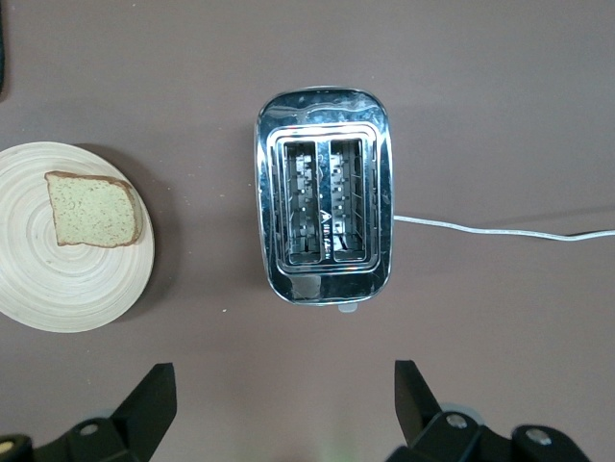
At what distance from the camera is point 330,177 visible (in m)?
0.412

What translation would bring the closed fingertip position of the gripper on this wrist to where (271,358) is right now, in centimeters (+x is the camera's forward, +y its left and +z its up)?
(48.1, 5.6, -15.9)

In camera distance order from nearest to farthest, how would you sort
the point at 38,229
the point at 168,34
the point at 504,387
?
the point at 168,34, the point at 38,229, the point at 504,387

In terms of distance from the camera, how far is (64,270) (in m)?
0.604

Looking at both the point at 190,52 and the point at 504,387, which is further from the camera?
the point at 504,387

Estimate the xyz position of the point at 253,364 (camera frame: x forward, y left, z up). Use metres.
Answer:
(0.647, 0.099, -0.230)

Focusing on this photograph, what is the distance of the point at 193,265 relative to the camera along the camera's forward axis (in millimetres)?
615

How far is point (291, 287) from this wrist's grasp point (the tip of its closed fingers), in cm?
27.2

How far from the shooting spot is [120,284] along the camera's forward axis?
0.594 metres

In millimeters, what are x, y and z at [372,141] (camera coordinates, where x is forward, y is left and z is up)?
(409, -69, 101)

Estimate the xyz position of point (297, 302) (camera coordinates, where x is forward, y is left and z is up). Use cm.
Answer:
(44.1, 1.5, -8.3)

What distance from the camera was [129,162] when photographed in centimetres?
58.5

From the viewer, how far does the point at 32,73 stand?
0.558 metres

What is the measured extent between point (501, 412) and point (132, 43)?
2.856ft

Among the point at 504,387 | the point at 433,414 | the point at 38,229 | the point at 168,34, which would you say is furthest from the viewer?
the point at 504,387

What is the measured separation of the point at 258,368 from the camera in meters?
0.648

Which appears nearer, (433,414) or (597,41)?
(433,414)

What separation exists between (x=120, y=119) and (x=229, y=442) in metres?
0.585

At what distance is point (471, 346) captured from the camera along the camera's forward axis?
64.4cm

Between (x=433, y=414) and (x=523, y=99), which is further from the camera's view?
(x=523, y=99)

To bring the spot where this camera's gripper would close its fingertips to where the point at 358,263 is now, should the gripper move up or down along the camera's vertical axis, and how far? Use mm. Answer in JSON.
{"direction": "up", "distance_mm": 24}

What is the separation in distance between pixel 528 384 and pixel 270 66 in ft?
2.282

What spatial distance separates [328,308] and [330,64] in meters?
0.387

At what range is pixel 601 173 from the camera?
0.589 meters

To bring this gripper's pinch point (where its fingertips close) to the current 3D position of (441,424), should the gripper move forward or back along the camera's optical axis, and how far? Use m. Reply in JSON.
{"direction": "back", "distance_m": 0.060}

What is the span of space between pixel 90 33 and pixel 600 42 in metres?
0.761

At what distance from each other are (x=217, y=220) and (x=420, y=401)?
0.524 metres
